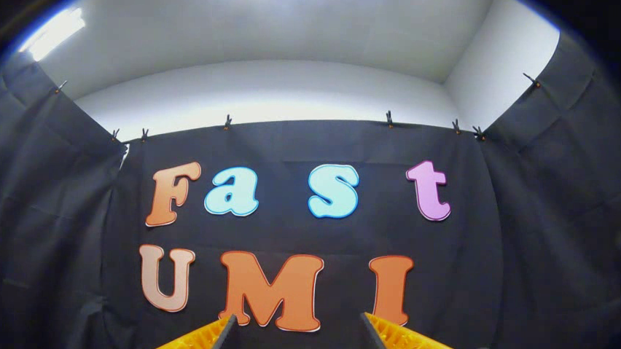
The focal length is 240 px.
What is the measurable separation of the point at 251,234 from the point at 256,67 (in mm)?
1781

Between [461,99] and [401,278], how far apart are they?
1.87 m

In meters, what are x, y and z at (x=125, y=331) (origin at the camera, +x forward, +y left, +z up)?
(0.614, 0.896, -0.793)

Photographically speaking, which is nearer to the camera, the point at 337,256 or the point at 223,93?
the point at 337,256

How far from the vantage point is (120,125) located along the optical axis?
1.58m

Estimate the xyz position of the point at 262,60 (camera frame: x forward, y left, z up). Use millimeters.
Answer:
(1995, 429, 1272)

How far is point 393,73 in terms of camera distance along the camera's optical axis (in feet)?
6.47

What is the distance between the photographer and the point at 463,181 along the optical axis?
34.77 inches

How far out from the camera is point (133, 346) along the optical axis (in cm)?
59.7

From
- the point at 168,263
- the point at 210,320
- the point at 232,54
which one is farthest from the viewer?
the point at 232,54

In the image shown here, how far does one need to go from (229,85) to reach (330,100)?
828 mm

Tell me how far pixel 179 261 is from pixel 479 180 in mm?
1307

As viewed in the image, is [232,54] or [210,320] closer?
[210,320]

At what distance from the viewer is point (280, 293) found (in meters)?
0.70

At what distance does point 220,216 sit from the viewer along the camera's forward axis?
85.9cm

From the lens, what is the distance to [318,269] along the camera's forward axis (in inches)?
29.22

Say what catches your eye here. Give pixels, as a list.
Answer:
- cloth wall (46, 238)

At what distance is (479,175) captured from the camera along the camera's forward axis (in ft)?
2.83
